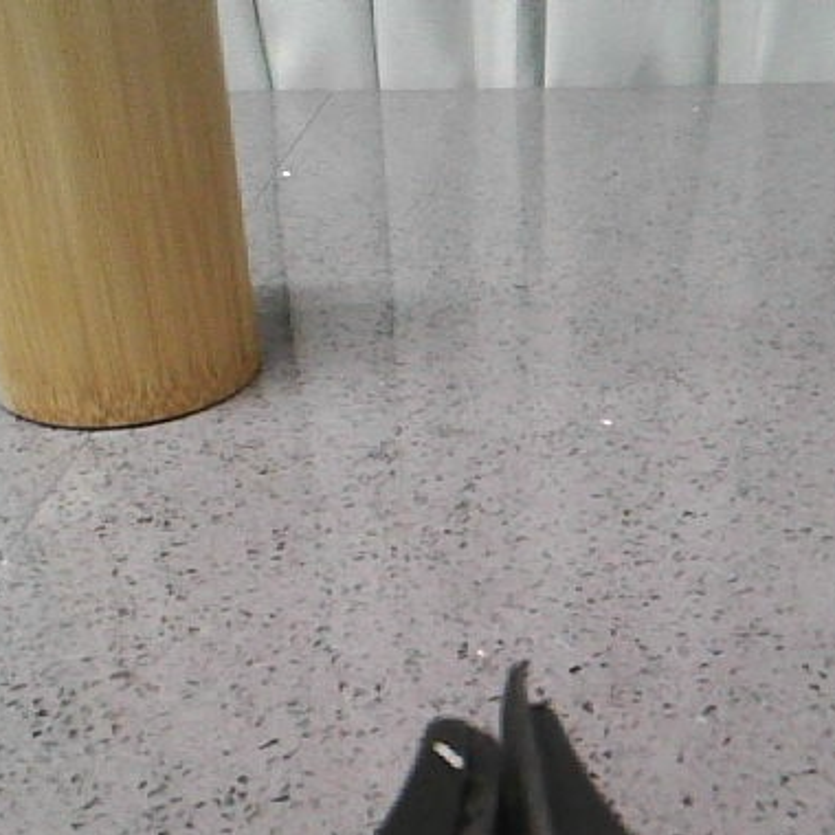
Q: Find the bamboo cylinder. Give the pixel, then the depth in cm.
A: <88, 198>, 27.9 centimetres
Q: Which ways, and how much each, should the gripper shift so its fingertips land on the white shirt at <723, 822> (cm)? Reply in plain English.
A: I'd need a view that shows the white shirt, and this one doesn't.
